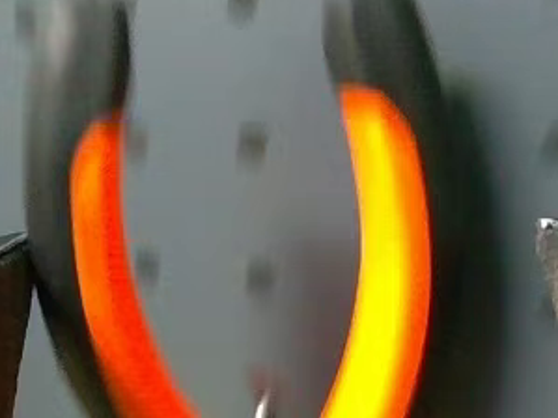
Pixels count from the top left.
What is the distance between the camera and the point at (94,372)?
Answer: 8.6 cm
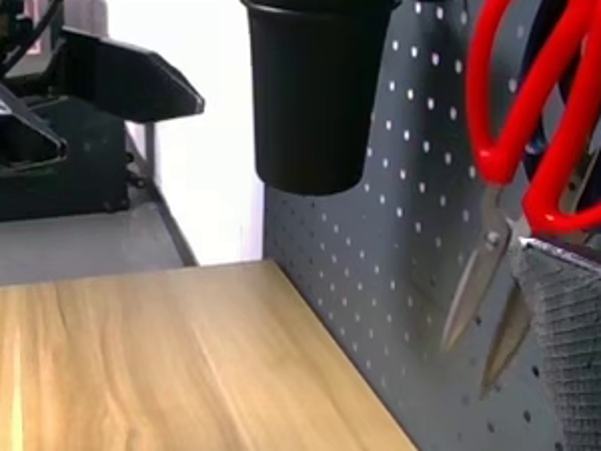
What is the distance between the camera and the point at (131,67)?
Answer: 32.2 cm
